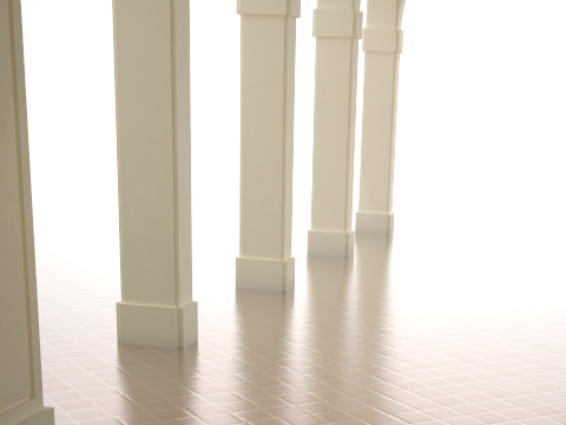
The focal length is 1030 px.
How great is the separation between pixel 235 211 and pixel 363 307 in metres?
12.3

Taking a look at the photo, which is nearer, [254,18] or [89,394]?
[89,394]

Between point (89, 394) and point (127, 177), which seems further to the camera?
point (127, 177)

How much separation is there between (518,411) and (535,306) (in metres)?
5.42

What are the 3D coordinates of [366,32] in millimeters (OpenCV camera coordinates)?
(1676, -3466, 21677)

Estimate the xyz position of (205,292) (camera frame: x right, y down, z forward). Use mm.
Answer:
(-1057, 1081, 14343)

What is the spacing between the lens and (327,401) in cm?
894

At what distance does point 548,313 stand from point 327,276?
3809 millimetres

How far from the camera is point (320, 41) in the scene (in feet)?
59.3

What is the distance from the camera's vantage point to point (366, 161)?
21909 mm

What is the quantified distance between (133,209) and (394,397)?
347 centimetres

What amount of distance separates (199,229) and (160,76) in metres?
11.1

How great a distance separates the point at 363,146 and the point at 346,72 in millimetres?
4070

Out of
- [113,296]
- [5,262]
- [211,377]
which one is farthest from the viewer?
[113,296]

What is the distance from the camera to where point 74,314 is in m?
12.5

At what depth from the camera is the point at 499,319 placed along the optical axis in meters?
13.0

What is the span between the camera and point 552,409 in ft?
29.1

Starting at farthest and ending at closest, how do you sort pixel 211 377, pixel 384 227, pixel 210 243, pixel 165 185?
1. pixel 384 227
2. pixel 210 243
3. pixel 165 185
4. pixel 211 377

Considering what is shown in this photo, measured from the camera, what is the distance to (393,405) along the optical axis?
887 cm

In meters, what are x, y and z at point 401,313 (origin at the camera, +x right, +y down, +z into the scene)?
(1.51, 1.26, 13.19)

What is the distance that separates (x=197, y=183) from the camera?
1352 inches

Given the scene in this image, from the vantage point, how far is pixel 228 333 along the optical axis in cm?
1170
